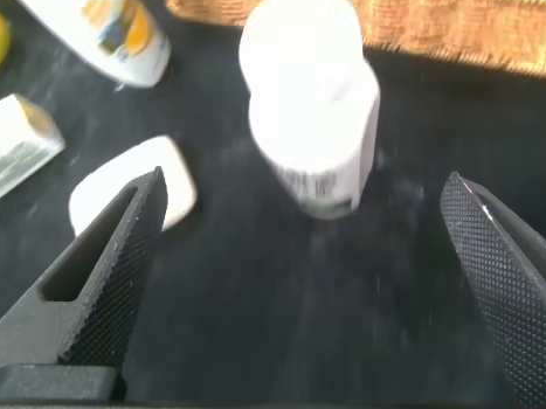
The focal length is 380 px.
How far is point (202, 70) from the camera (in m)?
0.30
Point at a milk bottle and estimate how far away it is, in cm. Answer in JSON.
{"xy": [311, 99], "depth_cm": 13.6}
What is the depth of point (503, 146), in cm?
23.9
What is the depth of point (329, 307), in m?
0.24
